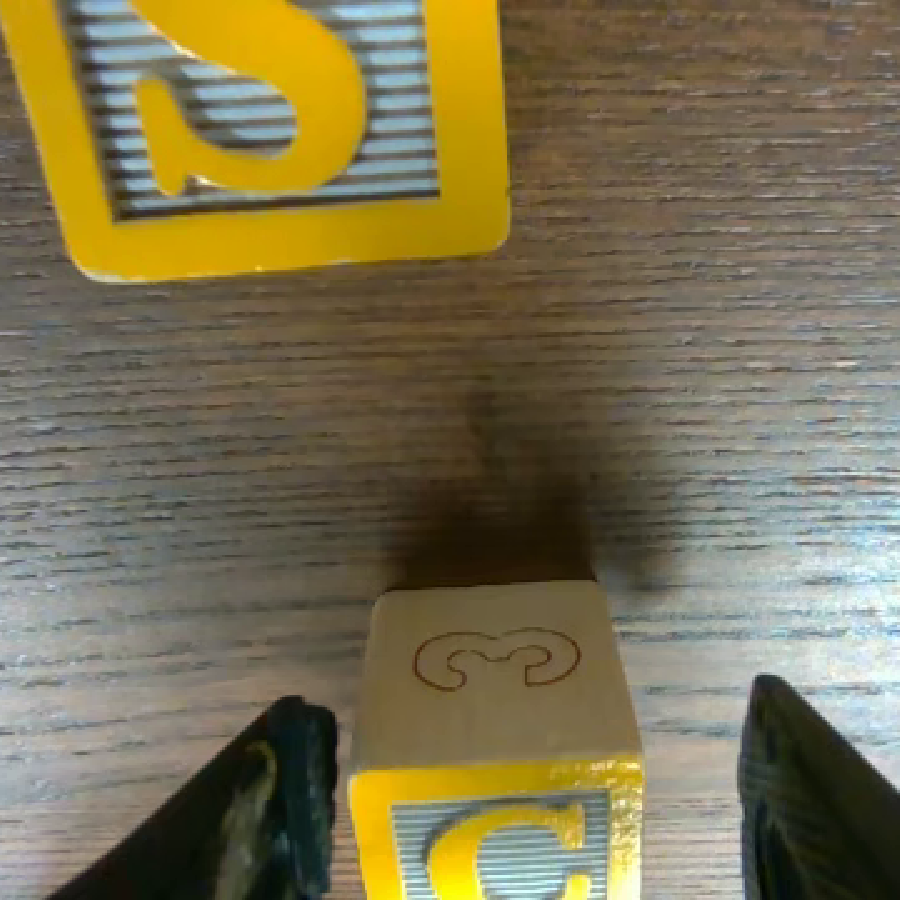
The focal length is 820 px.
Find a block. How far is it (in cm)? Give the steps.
Pixel: (498, 778)
Endpoints: (353, 740), (638, 740)
Size in pixels = 638 − 353 = 285 px
Real size ≈ 3.0 cm
Depth = focal length × real size ÷ size in pixels = 820 × 3.0 ÷ 285 = 8.6 cm
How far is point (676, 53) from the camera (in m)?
0.08
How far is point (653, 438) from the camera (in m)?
0.10
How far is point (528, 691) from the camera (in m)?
0.09
